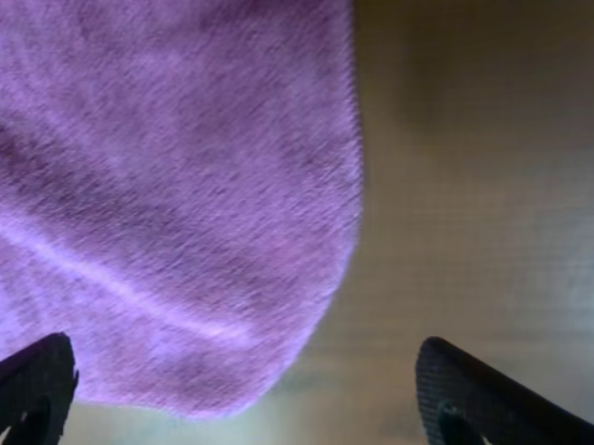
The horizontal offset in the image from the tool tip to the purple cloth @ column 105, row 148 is 5 cm left.
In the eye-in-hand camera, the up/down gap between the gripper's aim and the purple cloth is 4 cm up.
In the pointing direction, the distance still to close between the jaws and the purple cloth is 6 cm.
